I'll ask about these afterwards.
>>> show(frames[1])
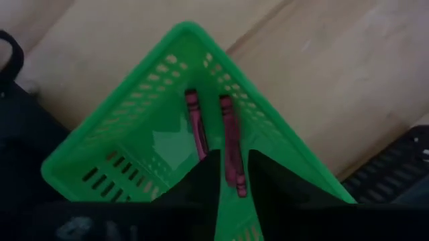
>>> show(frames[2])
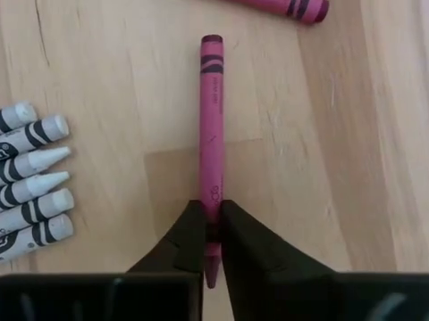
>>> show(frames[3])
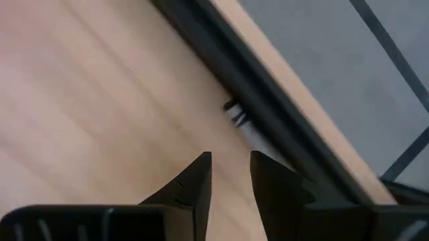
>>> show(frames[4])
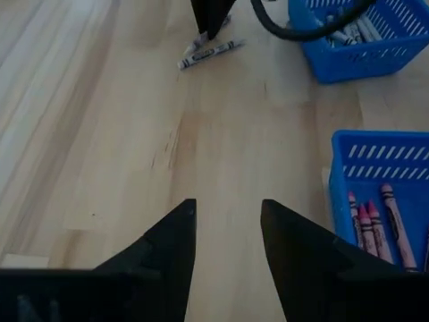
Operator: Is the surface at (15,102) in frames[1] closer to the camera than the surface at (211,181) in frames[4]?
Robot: yes
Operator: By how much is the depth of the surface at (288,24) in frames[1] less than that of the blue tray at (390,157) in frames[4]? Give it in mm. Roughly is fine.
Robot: 81 millimeters
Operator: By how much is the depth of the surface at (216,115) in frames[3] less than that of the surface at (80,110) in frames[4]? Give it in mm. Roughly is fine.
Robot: 190 millimeters
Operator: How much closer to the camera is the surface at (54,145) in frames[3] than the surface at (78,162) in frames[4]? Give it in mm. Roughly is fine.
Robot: 171 millimeters
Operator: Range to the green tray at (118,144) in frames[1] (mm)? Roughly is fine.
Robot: 164 millimeters
